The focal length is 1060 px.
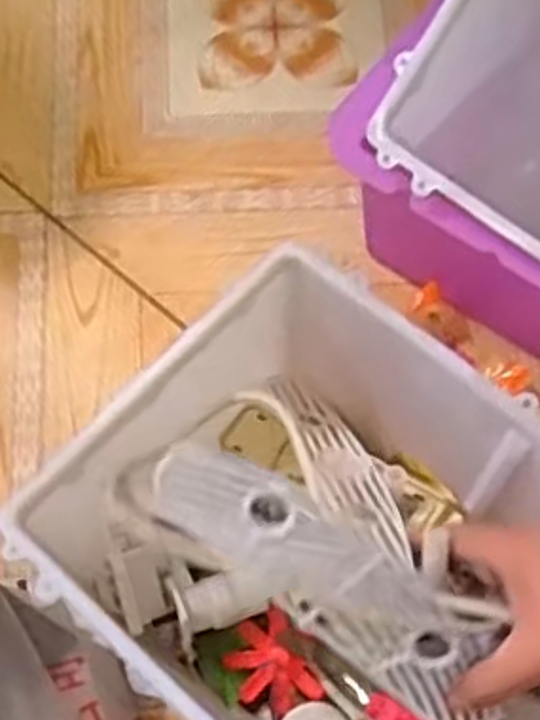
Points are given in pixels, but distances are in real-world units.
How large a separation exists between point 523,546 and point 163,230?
403 millimetres

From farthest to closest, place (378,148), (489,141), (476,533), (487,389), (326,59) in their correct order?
(326,59), (489,141), (378,148), (487,389), (476,533)

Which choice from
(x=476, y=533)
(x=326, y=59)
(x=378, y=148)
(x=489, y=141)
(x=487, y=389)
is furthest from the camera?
(x=326, y=59)

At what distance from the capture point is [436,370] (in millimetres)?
613

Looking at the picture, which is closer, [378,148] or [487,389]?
[487,389]

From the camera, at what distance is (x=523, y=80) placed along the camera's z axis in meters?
0.74

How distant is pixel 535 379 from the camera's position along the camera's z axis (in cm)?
75.1

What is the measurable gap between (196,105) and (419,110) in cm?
23.2

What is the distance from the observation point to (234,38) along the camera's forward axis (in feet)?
2.94

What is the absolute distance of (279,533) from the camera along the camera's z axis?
51.2cm

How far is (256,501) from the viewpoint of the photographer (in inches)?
19.92

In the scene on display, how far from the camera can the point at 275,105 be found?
0.86m

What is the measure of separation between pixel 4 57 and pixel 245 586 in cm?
49.2

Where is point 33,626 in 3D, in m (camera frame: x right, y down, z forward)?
(-0.137, 0.154, 0.601)

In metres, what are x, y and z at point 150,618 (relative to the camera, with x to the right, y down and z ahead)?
(-0.072, 0.155, 0.625)

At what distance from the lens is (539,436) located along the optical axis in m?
0.59

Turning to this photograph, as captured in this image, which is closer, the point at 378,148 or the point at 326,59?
the point at 378,148

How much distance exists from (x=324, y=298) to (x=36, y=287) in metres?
0.25

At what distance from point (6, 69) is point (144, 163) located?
13.9 centimetres

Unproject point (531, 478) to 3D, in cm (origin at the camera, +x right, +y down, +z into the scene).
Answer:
(14.9, 6.8, 60.2)

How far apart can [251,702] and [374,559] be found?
6.30 inches

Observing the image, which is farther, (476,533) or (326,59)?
(326,59)

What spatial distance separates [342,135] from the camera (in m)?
0.69
